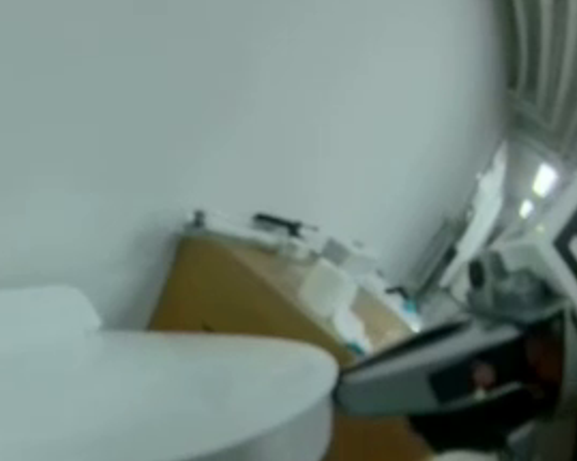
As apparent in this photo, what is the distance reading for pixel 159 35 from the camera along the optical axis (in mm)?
637

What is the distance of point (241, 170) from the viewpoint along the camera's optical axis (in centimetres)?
100.7

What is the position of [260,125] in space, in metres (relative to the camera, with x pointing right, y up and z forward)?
(-0.068, 0.302, 0.984)

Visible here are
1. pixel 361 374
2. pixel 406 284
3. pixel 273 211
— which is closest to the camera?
pixel 361 374

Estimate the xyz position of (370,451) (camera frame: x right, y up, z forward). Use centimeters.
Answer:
(19.6, -41.2, 58.3)

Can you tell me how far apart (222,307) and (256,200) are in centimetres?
42.8

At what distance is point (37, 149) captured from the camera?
20.38 inches

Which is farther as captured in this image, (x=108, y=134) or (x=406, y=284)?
(x=406, y=284)

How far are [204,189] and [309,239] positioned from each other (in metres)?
0.60

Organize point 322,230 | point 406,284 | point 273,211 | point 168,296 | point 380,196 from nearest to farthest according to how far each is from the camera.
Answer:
point 168,296
point 273,211
point 322,230
point 380,196
point 406,284

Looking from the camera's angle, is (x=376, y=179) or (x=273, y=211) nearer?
(x=273, y=211)

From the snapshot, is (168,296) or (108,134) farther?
(168,296)

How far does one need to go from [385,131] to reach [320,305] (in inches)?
41.84

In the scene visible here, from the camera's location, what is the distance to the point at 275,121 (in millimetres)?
1023

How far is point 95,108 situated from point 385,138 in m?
1.31

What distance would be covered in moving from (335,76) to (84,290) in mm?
1035

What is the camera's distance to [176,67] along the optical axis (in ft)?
2.30

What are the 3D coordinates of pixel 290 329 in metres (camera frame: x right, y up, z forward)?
(0.012, -0.211, 0.713)

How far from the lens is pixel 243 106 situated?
902 mm

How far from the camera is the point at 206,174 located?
907 millimetres

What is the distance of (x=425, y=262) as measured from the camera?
137.76 inches

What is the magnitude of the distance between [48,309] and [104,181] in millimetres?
326

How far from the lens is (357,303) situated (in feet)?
3.43
